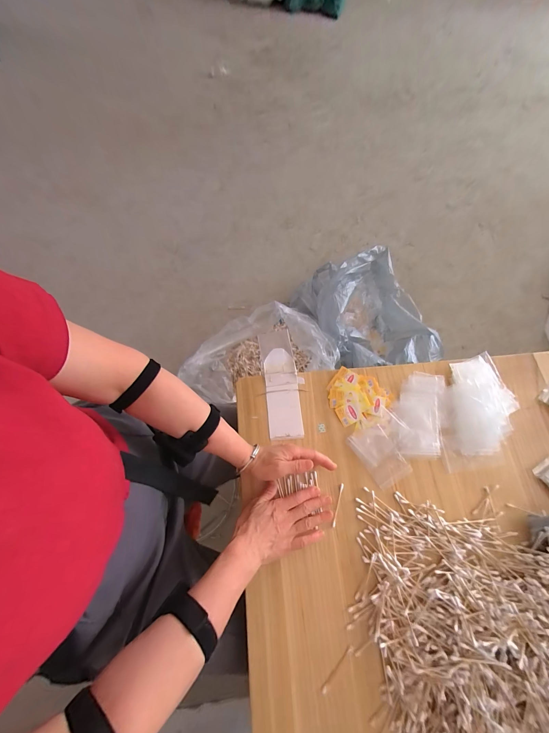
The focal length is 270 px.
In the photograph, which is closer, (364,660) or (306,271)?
(364,660)

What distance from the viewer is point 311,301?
3.765ft

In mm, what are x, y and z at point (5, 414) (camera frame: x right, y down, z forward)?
(-187, 34, 189)

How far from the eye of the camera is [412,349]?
2.941 ft

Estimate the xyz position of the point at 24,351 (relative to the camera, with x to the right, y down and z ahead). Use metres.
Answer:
(-0.202, -0.011, 0.223)

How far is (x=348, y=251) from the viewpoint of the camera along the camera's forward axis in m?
1.452

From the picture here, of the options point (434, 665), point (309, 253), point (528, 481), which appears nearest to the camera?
point (434, 665)

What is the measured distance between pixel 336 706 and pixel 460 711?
157 millimetres

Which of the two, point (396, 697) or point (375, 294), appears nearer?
point (396, 697)

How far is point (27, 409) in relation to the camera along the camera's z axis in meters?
0.203

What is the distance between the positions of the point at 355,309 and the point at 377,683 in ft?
3.481

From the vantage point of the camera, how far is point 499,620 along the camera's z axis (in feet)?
1.086

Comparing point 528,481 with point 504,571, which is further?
point 528,481

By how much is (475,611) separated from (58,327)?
61.5 centimetres

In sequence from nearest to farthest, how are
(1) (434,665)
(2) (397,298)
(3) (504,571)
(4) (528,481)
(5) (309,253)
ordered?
(1) (434,665) → (3) (504,571) → (4) (528,481) → (2) (397,298) → (5) (309,253)

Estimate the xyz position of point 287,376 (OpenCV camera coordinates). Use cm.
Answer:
(2.7, 2.1, 51.7)

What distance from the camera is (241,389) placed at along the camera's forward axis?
20.48 inches

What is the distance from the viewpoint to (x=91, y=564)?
20.8cm

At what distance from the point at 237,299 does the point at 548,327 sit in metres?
1.396

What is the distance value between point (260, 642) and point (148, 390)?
410 millimetres

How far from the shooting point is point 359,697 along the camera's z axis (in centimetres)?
33.2

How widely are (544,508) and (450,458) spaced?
0.179m

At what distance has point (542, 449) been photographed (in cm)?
46.1
